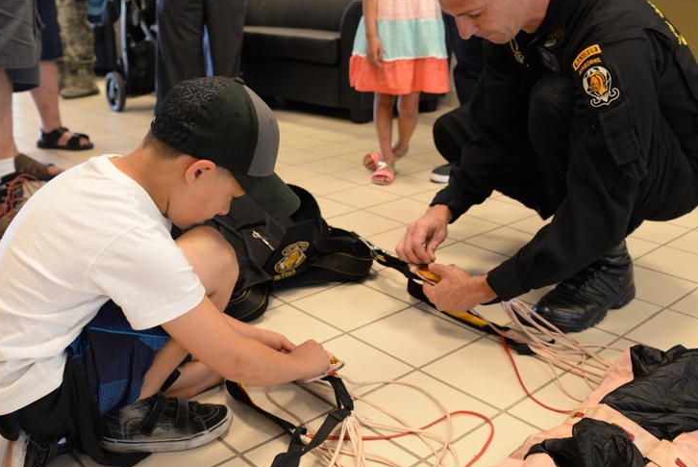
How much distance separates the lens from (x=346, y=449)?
1.27 metres

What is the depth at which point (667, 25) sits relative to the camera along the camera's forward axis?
1.54m

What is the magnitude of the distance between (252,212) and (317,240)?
183 mm

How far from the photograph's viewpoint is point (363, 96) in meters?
3.85

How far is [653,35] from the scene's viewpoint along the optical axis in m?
1.47

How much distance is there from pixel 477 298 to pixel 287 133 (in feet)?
8.05

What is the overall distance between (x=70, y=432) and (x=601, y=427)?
0.83 m

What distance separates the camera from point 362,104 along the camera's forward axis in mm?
3864

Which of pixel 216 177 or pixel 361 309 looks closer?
pixel 216 177

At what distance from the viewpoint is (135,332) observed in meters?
1.13

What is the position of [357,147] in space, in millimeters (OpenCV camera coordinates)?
(38, -399, 3417)

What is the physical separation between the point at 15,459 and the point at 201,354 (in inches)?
14.0

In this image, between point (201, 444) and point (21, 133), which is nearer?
point (201, 444)

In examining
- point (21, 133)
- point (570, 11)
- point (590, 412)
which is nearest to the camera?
point (590, 412)

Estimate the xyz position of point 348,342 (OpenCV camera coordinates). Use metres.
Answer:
(0.00, 0.24, 1.63)

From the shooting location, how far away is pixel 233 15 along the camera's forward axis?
10.5 feet

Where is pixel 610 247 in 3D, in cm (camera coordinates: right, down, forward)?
(52, 3, 145)

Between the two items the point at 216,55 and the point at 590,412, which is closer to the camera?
the point at 590,412

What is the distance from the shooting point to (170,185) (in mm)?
1077

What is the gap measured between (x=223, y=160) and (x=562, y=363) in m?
0.86

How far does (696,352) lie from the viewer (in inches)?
52.9

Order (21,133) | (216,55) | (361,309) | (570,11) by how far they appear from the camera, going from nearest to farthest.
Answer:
(570,11) < (361,309) < (216,55) < (21,133)

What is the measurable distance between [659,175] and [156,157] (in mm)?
1086
